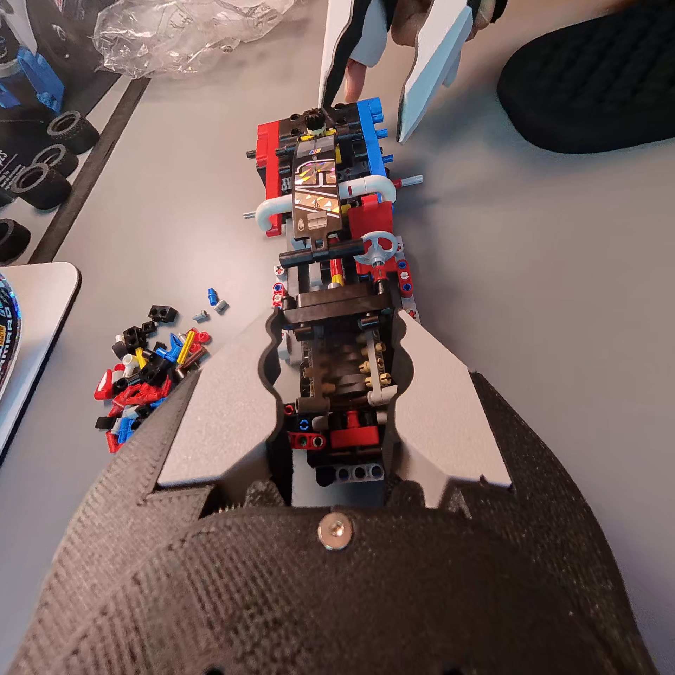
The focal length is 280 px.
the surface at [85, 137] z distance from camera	32 centimeters
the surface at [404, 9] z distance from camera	20 centimeters
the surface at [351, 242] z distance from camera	13 centimeters
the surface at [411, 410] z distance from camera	8 centimeters
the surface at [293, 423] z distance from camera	14 centimeters
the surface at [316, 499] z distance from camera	15 centimeters
